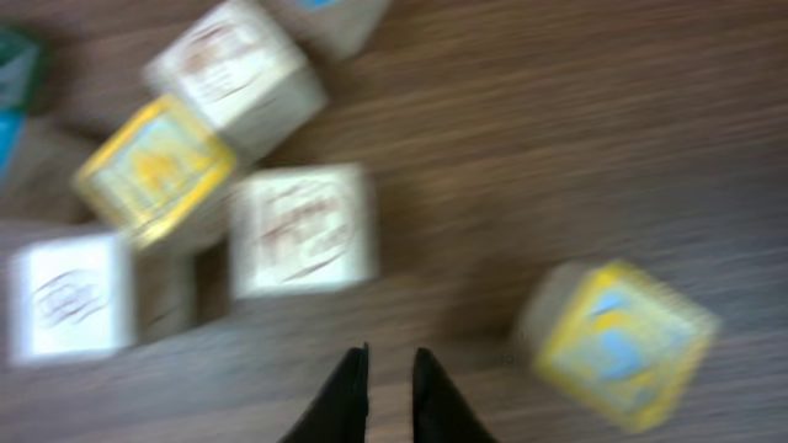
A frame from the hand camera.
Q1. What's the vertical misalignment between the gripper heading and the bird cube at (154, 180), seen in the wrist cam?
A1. 3.7 centimetres up

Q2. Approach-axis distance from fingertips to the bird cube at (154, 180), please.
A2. 2.8 centimetres

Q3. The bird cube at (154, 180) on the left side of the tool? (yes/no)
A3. yes

